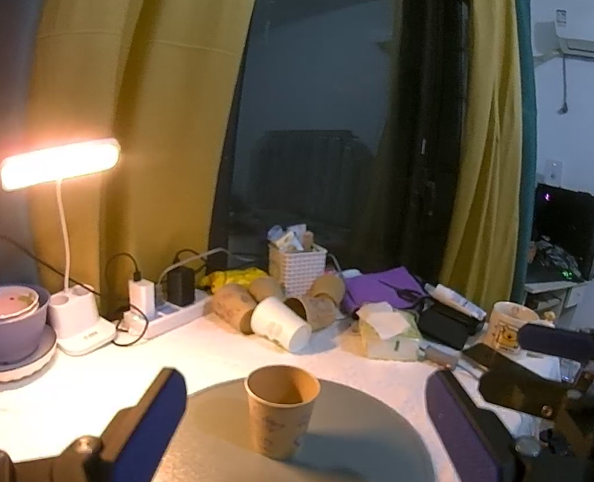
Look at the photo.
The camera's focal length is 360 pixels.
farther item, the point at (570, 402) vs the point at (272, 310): the point at (272, 310)
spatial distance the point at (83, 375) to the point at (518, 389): 49.6cm
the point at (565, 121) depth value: 167.3cm
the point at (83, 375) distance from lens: 39.8cm
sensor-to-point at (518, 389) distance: 12.4cm
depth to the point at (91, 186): 47.5cm
